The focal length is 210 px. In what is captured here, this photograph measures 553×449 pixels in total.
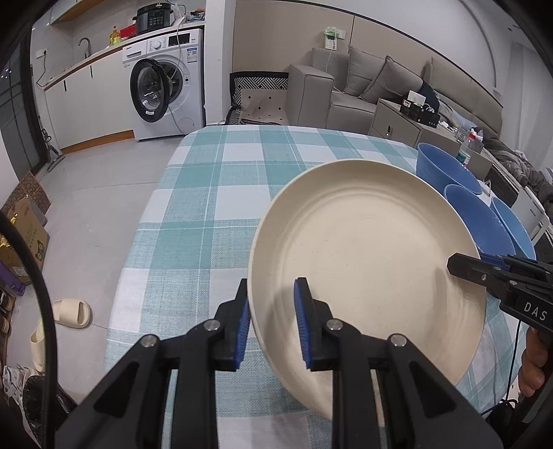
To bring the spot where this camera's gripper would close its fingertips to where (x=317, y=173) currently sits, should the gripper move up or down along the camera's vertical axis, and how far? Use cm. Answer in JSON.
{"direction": "up", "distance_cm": 7.7}

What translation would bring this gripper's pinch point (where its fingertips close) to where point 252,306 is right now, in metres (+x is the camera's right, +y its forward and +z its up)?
(-0.011, -0.031, -0.003)

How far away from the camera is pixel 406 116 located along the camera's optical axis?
72.9 centimetres

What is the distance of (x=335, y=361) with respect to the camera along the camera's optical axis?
61 millimetres

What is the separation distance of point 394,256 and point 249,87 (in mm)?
2029

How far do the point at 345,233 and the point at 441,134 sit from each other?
3.091 feet

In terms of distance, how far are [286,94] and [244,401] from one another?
2082 mm

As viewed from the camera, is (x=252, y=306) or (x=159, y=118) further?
(x=159, y=118)

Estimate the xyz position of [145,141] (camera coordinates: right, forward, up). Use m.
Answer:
(-1.050, 1.386, 0.715)

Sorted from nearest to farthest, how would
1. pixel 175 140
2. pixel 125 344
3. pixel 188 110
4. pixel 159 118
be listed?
1. pixel 125 344
2. pixel 159 118
3. pixel 188 110
4. pixel 175 140

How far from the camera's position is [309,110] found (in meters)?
1.16

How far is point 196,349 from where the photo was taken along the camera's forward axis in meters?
0.06

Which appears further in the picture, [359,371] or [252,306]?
[252,306]

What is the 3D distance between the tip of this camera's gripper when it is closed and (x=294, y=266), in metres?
0.02

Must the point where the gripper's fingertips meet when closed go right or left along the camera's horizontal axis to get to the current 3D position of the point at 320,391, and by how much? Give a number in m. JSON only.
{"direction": "right", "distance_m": 0.024}

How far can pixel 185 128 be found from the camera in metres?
1.36

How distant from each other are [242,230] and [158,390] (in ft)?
0.71

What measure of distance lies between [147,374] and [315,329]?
6.3 centimetres

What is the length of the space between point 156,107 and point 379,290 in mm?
1576

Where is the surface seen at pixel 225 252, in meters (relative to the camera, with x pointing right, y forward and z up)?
(-0.056, 0.234, -0.026)

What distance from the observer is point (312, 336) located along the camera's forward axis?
7.2cm

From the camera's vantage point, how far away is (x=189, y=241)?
23.9cm

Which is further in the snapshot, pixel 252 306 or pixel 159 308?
pixel 159 308

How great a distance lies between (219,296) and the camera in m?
0.20

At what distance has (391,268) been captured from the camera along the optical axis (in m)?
0.14

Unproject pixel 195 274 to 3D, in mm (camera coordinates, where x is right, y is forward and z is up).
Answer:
(-85, 212, -48)

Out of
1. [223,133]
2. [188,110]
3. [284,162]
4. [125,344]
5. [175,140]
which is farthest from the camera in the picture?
[175,140]
